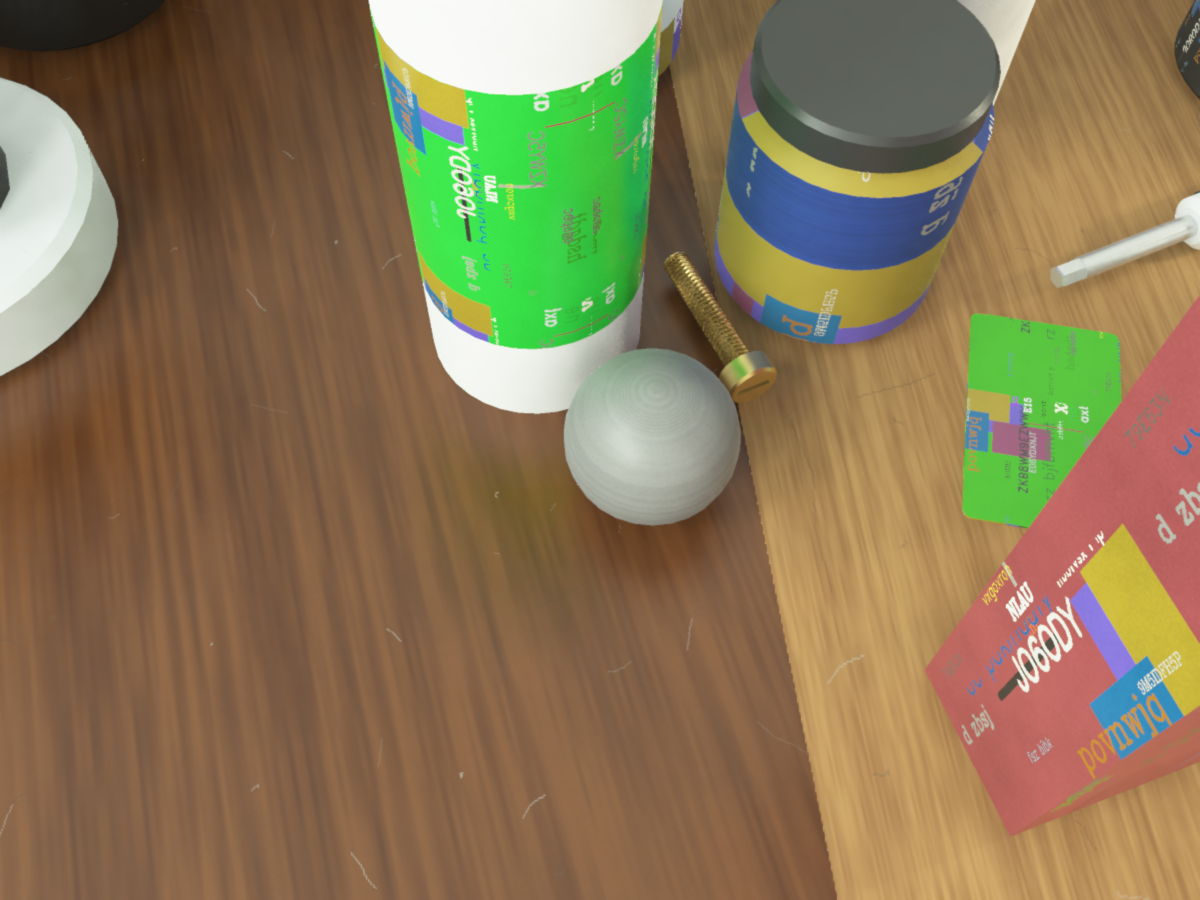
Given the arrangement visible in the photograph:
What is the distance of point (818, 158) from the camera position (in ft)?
1.187

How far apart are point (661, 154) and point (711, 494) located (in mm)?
173

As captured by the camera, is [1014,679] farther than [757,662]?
No

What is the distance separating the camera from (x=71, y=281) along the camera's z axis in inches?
16.80

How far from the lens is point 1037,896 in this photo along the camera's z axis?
346mm

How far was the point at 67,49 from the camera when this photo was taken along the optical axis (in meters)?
0.511

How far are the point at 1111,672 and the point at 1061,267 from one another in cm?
21.0

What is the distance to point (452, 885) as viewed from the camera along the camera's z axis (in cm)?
34.6

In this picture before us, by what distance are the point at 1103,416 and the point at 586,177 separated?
215 mm

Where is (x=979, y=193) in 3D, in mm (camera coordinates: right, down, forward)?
(150, -101, 476)

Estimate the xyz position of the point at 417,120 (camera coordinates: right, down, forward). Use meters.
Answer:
(-0.048, -0.086, 0.316)

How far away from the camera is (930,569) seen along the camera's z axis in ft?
1.299

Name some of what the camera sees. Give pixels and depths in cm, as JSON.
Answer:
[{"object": "bolt", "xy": [735, 358], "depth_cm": 42.0}, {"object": "card", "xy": [1031, 411], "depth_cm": 42.5}]

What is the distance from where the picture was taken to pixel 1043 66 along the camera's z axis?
1.677ft

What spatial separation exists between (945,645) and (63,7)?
1.379ft

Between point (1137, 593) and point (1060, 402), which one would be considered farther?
point (1060, 402)

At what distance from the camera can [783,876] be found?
0.348 m

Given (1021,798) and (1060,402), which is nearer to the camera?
(1021,798)
